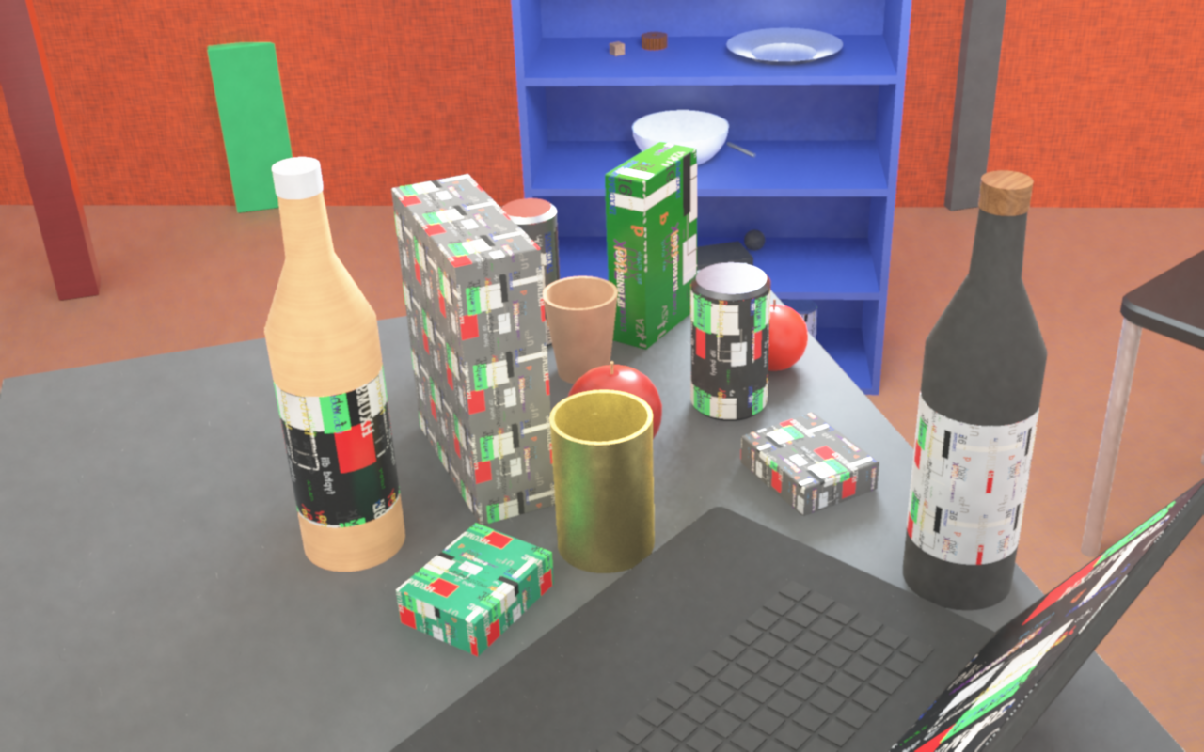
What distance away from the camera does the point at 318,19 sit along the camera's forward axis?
330.6cm

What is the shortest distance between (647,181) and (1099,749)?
23.64 inches

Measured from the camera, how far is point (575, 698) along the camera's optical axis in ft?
2.741

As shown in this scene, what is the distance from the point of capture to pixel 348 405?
908mm

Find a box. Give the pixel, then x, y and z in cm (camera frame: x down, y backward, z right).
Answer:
(475, 588), at (14.5, -90.4, -8.6)

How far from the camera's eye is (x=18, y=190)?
3.618 meters

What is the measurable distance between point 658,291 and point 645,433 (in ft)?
1.111

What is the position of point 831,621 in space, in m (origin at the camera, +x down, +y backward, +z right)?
(0.165, -0.889, 0.154)

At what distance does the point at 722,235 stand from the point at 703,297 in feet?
5.564

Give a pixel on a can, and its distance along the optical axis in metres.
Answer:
(730,340), 1.090 metres

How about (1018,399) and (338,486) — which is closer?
(1018,399)

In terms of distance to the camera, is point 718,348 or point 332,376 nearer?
point 332,376

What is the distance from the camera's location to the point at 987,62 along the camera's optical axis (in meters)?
3.206

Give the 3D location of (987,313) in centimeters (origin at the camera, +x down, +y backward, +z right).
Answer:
(-3.9, -81.7, 23.7)

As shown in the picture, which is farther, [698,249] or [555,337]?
[698,249]

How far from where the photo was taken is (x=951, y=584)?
905 mm

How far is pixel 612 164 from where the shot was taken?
2.560 metres

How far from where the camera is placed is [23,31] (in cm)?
280.9

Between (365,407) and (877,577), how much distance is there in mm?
376
